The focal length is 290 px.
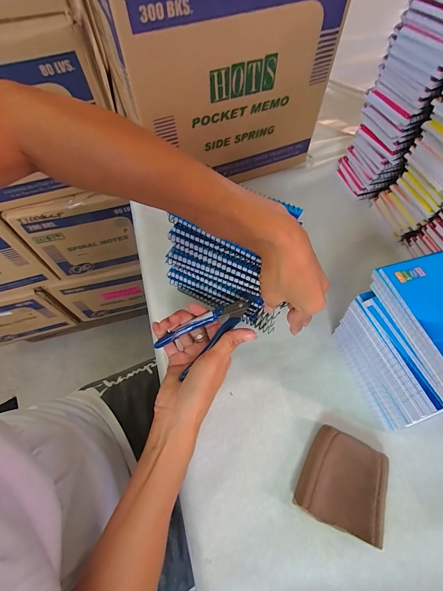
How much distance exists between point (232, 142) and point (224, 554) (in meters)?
0.549

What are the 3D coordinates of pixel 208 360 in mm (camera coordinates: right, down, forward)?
(-13, 65, 289)

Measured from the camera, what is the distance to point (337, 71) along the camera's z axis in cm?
75.8

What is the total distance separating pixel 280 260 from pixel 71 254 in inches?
30.54

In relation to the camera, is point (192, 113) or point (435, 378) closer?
point (435, 378)

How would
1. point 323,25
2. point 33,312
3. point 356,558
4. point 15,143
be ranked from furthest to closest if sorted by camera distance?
point 33,312 > point 323,25 > point 356,558 > point 15,143

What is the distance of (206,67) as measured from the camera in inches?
14.75

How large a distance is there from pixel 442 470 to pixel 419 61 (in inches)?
19.44

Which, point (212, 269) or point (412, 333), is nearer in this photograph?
point (412, 333)

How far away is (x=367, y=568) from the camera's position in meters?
0.286

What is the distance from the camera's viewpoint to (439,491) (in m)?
0.319

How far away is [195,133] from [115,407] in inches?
18.88

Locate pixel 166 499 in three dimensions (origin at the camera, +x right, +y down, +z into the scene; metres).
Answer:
(-0.052, 0.192, 0.274)

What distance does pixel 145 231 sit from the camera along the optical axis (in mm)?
496

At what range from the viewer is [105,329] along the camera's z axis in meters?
1.354

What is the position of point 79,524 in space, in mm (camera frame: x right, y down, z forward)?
(-162, 260, 330)

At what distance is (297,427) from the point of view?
1.160 ft

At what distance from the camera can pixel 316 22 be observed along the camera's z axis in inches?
14.75

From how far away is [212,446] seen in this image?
0.346m

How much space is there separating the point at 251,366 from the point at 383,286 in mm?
188

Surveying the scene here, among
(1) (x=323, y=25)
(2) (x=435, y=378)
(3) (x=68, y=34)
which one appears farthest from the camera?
(3) (x=68, y=34)

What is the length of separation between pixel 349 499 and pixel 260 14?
56.1cm

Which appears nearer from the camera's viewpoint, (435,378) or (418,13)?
(435,378)
